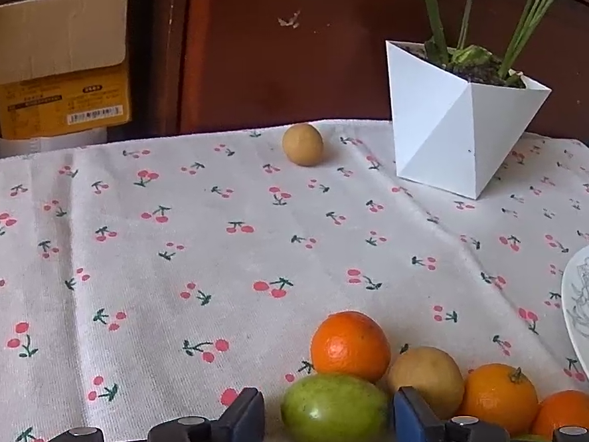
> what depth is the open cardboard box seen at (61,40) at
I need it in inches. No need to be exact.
about 13 in
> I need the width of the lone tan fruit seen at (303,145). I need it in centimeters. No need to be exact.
about 3 cm
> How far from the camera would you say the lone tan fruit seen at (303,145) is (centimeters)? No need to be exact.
about 30 cm
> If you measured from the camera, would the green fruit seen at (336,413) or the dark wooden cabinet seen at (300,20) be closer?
the green fruit
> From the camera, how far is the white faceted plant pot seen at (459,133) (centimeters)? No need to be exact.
about 29 cm
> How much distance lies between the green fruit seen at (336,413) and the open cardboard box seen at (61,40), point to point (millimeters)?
about 371 mm
